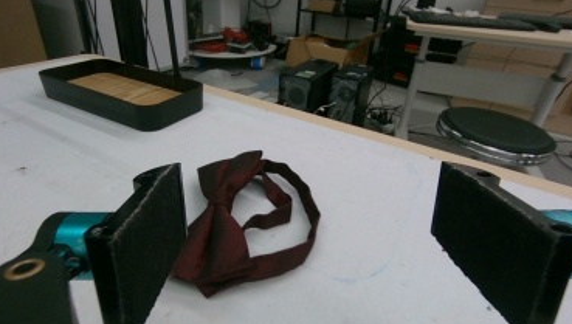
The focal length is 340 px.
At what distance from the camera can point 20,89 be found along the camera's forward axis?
44.2 cm

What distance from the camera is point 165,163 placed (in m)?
0.304

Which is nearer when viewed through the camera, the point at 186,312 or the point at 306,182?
the point at 186,312

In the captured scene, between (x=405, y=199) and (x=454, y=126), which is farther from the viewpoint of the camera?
(x=454, y=126)

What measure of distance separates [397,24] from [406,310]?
2791 mm

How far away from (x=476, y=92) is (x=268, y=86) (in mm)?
1451

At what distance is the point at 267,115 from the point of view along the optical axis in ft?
1.374

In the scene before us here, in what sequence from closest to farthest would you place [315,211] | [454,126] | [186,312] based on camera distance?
[186,312] → [315,211] → [454,126]

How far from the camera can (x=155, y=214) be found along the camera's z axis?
0.080m

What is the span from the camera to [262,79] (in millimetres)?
2765

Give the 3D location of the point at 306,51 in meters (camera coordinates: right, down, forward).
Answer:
(0.157, -0.867, 2.685)

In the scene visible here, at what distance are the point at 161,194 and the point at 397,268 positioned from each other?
0.582 feet

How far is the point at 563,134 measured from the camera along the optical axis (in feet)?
7.092

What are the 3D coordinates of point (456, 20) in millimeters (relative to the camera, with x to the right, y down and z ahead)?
(639, -530, 1294)

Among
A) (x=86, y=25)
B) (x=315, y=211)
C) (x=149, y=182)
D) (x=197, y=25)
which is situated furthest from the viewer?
(x=197, y=25)

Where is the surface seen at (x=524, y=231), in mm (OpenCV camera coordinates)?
(49, 14, 70)

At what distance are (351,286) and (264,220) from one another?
7.2 centimetres

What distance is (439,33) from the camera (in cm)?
124.0

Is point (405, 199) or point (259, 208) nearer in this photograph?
point (259, 208)

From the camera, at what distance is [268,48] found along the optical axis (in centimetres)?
317.9

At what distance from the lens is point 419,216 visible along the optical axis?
265 mm

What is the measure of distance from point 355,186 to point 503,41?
123.7 cm
